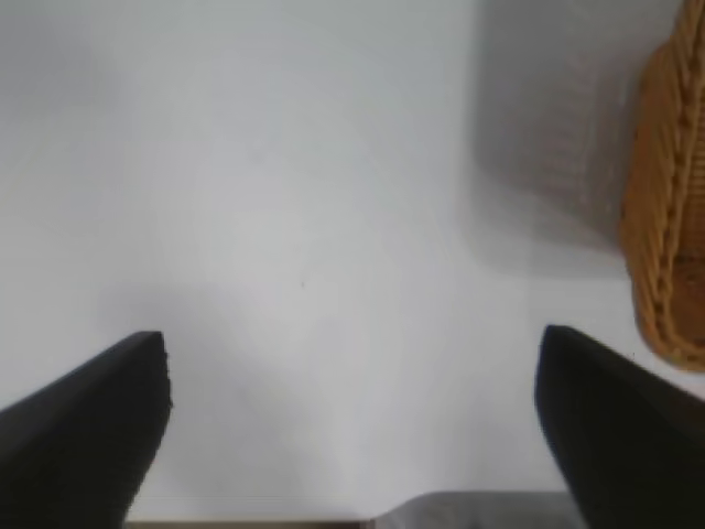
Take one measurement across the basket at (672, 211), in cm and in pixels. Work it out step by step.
True size ≈ 14.2 cm
Opposite edges: (662, 45), (662, 358)
Size in pixels = 358 - 45 = 313 px
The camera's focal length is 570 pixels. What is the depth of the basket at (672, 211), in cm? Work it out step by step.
Depth = focal length · true size / size in pixels = 570 · 14.2 / 313 = 25.9 cm
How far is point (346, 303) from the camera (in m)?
0.343
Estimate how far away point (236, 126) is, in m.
0.316
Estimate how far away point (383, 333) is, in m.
0.348
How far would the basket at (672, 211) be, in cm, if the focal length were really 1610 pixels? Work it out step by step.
Depth = focal length · true size / size in pixels = 1610 · 14.2 / 313 = 73.0 cm
